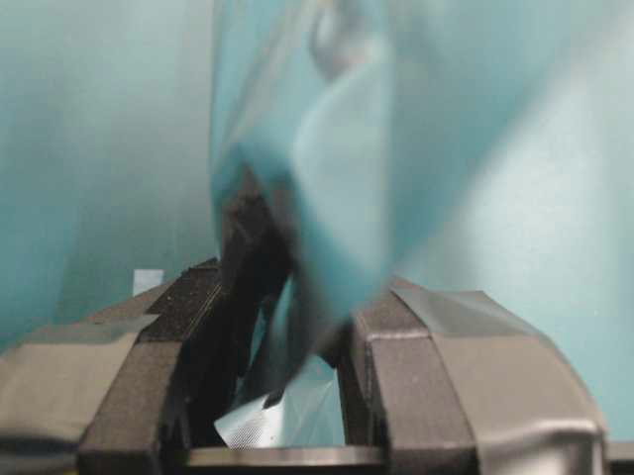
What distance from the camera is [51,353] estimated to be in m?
0.073

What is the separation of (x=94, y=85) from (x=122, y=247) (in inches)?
1.48

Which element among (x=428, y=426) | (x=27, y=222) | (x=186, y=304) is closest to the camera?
(x=428, y=426)

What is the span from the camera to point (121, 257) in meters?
0.139

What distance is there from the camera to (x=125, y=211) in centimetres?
14.0

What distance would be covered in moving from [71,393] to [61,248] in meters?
0.078

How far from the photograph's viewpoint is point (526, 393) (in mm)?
65

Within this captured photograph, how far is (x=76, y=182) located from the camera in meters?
0.140

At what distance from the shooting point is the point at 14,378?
0.229 ft

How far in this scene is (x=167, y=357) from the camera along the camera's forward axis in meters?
0.074

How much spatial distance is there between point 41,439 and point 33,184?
90mm

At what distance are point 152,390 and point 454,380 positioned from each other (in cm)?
3.3

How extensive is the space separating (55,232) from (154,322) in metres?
0.066

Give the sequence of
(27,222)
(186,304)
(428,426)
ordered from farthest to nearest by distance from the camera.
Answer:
1. (27,222)
2. (186,304)
3. (428,426)

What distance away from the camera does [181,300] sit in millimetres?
95

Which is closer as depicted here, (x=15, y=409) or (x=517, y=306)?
(x=15, y=409)

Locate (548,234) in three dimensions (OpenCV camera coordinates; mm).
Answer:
(57, 0, 147)

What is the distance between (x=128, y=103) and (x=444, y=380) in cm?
10.4

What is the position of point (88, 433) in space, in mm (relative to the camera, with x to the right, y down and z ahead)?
(-21, 20, 62)

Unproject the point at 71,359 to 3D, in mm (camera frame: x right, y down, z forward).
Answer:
(-27, 14, 72)

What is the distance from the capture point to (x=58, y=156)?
0.140m

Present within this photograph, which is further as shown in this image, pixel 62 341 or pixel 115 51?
pixel 115 51
